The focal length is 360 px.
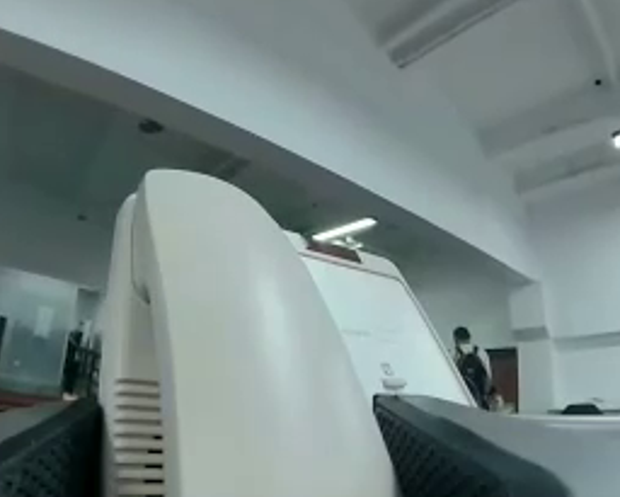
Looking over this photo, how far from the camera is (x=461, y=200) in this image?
9.869ft

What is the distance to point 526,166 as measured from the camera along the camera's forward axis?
4.09m

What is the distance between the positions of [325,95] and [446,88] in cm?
164.1

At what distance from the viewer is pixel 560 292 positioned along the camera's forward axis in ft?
13.12

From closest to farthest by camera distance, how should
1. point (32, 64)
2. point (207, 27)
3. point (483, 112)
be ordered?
point (32, 64)
point (207, 27)
point (483, 112)

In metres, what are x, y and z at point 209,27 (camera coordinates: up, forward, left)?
(1.060, 1.524, 0.450)

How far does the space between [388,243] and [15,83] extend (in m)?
5.13

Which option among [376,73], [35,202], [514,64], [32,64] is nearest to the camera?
[32,64]

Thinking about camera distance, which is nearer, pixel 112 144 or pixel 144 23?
pixel 144 23

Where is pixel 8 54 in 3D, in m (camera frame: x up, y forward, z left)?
(0.718, 0.951, 1.086)

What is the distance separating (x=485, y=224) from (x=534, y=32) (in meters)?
1.65

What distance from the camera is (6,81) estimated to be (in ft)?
8.32

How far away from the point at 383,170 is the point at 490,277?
10.249 ft

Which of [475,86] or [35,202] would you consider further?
[35,202]

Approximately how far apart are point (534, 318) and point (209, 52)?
4.28 m

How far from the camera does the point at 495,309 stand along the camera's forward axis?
447.6cm

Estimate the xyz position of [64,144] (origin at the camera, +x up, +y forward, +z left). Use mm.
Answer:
(1230, 3594, 2878)

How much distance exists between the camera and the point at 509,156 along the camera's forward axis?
3.77 meters

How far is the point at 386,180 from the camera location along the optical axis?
2232 millimetres

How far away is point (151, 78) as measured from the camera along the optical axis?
124.5cm

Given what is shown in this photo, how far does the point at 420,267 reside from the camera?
5.34m

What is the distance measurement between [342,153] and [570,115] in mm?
2676
